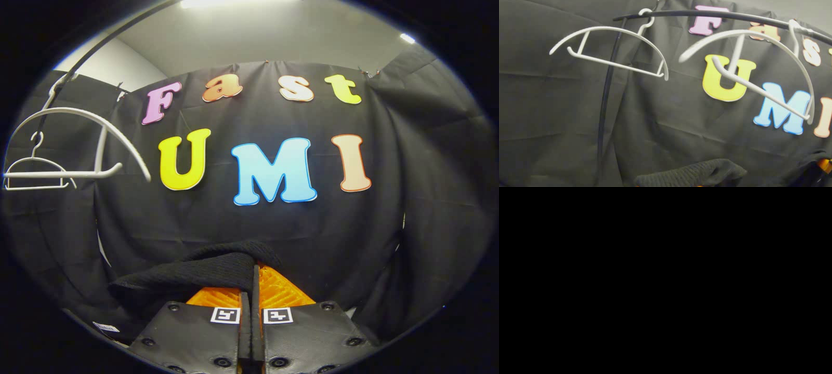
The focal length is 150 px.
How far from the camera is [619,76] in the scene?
3.263 ft

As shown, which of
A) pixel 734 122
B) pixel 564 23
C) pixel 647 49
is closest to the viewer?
pixel 564 23

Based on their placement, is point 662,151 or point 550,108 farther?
point 662,151

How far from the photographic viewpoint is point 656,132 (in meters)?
0.929

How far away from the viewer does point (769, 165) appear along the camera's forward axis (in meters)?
0.650

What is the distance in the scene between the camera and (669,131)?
895 millimetres

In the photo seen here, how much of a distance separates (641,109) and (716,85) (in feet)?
1.691

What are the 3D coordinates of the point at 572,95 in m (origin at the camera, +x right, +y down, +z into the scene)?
(-0.516, 0.005, 0.727)

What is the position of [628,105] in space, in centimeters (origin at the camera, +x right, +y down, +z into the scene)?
(-25.1, 9.3, 101.5)

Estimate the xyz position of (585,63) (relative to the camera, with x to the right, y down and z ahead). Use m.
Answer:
(-0.465, -0.201, 0.772)

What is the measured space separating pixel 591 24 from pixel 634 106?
0.675 meters

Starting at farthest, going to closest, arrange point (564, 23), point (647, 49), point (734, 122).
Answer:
point (647, 49) → point (734, 122) → point (564, 23)

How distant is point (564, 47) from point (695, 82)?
0.810 metres

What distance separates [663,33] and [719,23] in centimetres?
47.4

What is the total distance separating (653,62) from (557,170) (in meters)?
1.067

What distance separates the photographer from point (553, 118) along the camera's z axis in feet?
2.062

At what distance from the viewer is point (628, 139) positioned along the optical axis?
38.40 inches

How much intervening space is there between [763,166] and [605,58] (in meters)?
1.255

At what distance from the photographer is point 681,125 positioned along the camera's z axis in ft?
2.882

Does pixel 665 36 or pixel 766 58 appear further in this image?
pixel 665 36

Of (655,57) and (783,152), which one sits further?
(655,57)

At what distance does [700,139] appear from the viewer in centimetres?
82.2

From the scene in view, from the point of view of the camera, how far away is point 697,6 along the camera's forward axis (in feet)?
3.813
